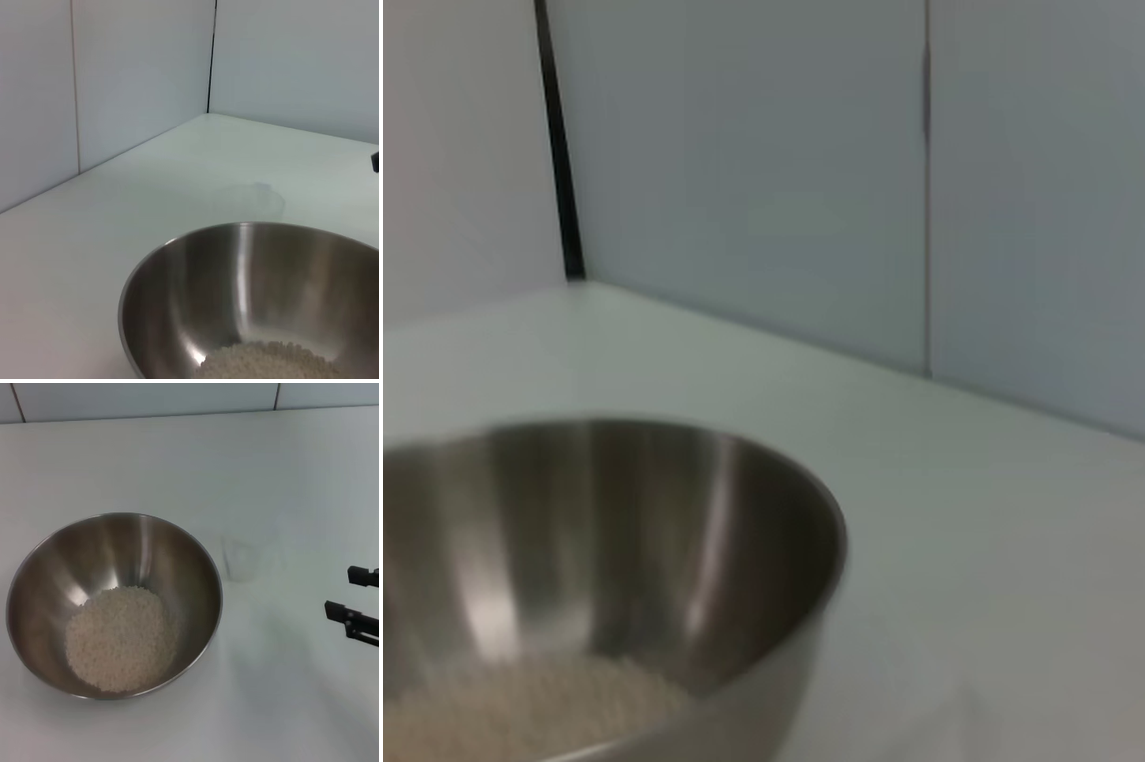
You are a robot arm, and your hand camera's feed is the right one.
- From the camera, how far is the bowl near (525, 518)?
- 0.459 m
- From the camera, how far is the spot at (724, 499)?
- 0.438 m
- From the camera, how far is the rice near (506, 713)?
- 0.422 m
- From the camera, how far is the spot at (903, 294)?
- 0.724 m
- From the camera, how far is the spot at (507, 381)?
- 0.766 m
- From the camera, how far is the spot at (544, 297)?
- 0.949 m
